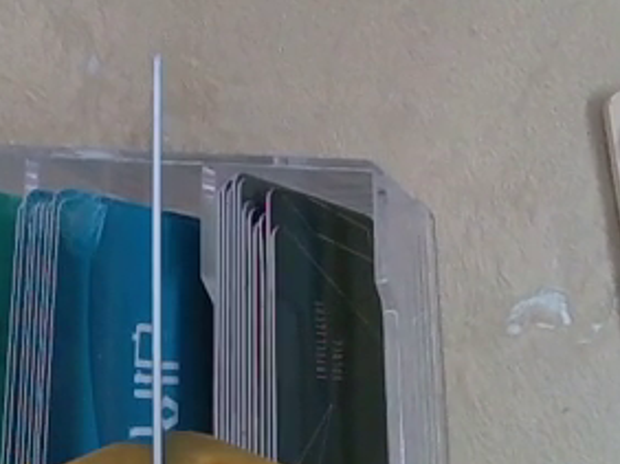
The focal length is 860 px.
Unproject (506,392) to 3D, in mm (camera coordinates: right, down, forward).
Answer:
(43, 36, 209)

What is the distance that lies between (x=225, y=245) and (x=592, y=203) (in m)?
0.101

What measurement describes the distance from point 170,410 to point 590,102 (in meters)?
0.130

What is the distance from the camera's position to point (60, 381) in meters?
0.146

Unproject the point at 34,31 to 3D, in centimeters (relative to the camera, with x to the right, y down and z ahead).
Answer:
(-7.4, -5.4, 21.9)

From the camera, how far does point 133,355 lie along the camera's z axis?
0.158 meters

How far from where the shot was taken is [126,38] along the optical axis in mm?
220

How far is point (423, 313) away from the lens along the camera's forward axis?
208 mm

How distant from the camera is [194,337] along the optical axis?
16.7 cm

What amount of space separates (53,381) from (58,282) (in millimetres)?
17

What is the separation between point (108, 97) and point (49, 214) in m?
0.075

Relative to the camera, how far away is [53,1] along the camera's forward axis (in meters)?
0.221

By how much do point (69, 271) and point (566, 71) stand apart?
0.138 m

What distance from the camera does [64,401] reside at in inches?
5.76

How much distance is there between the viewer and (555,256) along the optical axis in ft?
0.708

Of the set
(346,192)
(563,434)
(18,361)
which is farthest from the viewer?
(563,434)

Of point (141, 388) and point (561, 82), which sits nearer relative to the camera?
point (141, 388)

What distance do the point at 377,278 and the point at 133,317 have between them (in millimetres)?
46

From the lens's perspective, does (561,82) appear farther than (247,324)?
Yes

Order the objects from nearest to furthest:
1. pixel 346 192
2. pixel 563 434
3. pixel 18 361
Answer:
1. pixel 18 361
2. pixel 346 192
3. pixel 563 434

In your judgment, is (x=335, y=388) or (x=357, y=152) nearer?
(x=335, y=388)

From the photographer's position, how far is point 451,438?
0.206 metres

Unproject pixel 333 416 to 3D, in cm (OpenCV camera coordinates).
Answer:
(0.4, 3.3, 16.2)
